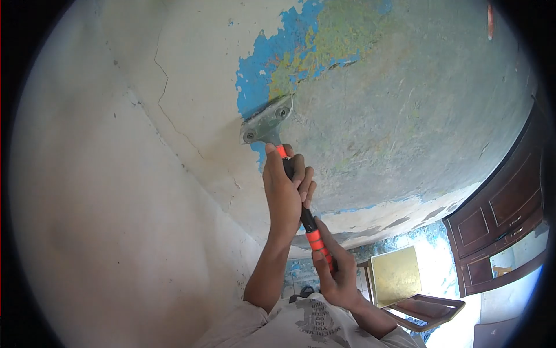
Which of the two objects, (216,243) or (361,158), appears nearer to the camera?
(361,158)

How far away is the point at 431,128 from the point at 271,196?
1.431 feet

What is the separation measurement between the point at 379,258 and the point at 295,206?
114.4 centimetres

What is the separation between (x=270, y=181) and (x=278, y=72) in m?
0.159

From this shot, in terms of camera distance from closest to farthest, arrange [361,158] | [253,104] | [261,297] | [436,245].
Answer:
1. [253,104]
2. [261,297]
3. [361,158]
4. [436,245]

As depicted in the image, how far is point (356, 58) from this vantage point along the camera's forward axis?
0.666 ft

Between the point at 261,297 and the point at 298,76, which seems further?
the point at 261,297

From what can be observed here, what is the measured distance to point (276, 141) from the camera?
10.22 inches

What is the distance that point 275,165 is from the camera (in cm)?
24.2

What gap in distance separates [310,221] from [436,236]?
2.087 m

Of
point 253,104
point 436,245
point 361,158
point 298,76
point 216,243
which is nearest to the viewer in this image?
point 298,76

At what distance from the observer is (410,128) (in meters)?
0.324

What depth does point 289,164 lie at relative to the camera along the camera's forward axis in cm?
26.8

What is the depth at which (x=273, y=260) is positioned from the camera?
278 millimetres

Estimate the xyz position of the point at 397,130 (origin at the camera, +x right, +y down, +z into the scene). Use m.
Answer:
(0.258, -0.112, 0.328)

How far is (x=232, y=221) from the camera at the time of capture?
25.43 inches

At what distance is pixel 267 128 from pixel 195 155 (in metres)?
0.184

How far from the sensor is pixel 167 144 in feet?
0.990

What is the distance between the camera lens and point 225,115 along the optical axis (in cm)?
27.4

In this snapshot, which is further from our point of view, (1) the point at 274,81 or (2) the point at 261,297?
(2) the point at 261,297

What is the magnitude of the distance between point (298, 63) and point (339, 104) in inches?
4.16

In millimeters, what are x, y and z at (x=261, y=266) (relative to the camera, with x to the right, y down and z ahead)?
(-37, 156, 296)

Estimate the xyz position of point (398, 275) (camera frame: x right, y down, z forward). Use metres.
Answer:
(0.826, 0.675, 0.929)
